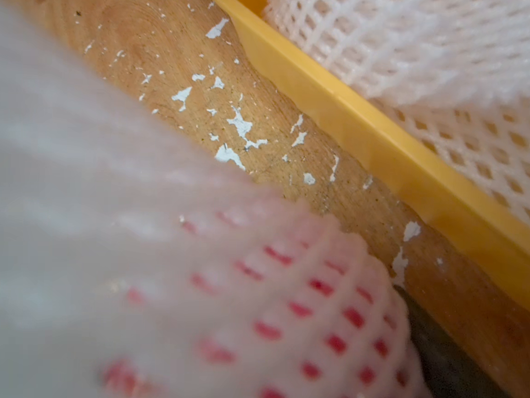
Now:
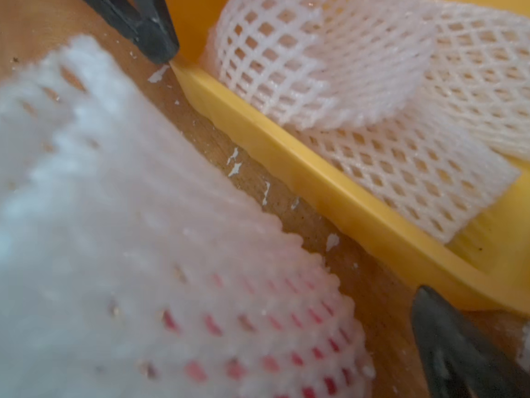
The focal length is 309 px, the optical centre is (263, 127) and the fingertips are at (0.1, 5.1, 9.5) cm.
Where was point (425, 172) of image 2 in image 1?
out of view
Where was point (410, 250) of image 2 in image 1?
[522, 258]
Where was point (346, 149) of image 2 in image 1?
[444, 127]
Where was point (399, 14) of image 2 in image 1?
out of view
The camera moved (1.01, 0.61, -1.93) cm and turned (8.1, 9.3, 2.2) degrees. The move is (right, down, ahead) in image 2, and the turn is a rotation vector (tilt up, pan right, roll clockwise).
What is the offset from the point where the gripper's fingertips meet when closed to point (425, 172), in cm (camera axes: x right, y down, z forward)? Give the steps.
In image 1: out of view, so can't triangulate
Estimated depth ≈ 14.5 cm
Right of the camera ≈ 7.6 cm
Down from the camera ≈ 1.9 cm
Offset = (right, down, depth) − fingertips = (7.6, 1.9, 14.5) − (0.1, 5.1, 9.5) = (7.5, -3.2, 5.0) cm
Between the fingers? no
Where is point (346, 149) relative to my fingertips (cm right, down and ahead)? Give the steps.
In image 1: (444, 127)
Lens distortion: small
With the camera's turn undone = (444, 127) rotated by (-8.1, -9.3, -2.2) degrees = (384, 164)
Parallax in x = 384 − 346 = 38 px
Pixels from centre = 384 − 263 = 121 px
Depth = (focal length × move right − pixels from centre × move ahead) ÷ parallax = (309 × 1.01 − 121 × (-1.93)) ÷ 38 = (312.09 − (-233.53)) ÷ 38 = 545.62 ÷ 38 = 14.4 cm
Right of the camera = (x − centre x) × depth ÷ focal length = (346 − 263) × 14.4 ÷ 309 = 3.9 cm
Down from the camera = (y − centre y) × depth ÷ focal length = (149 − 127) × 14.4 ÷ 309 = 1.0 cm
Offset = (right, down, depth) − fingertips = (3.9, 1.0, 14.4) − (0.1, 5.1, 9.5) = (3.8, -4.1, 4.9) cm
Between the fingers? no
